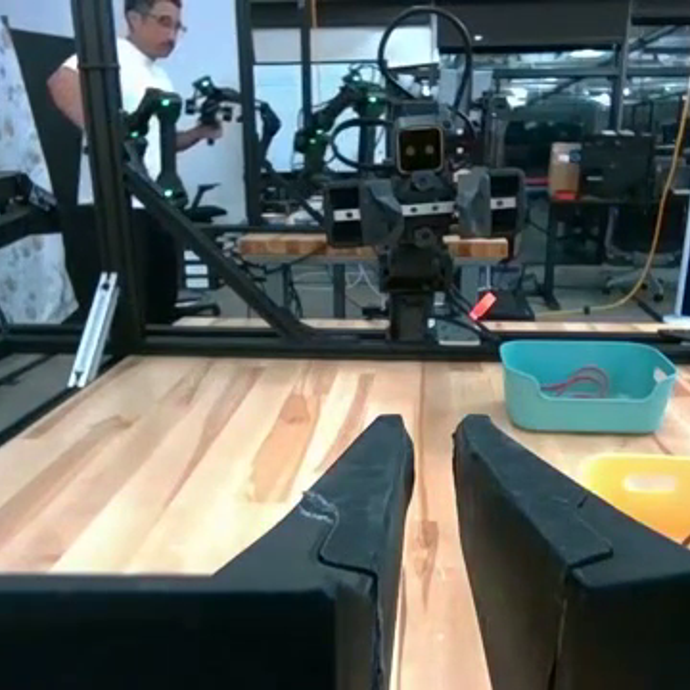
How wide is the teal basket near [547, 413], so I know how far to open the claw? Use a full sentence. The estimated width of the teal basket near [547, 413] is 14 cm.
Report the depth value at the teal basket near [547, 413]. Use a full sentence. From the lens, the teal basket near [547, 413] is about 56 cm away.
What distance is there between the teal basket near [547, 413] and the orange basket near [683, 495]? Reply in plain English. Straight-line distance, the teal basket near [547, 413] to the orange basket near [683, 495]: 17 cm.
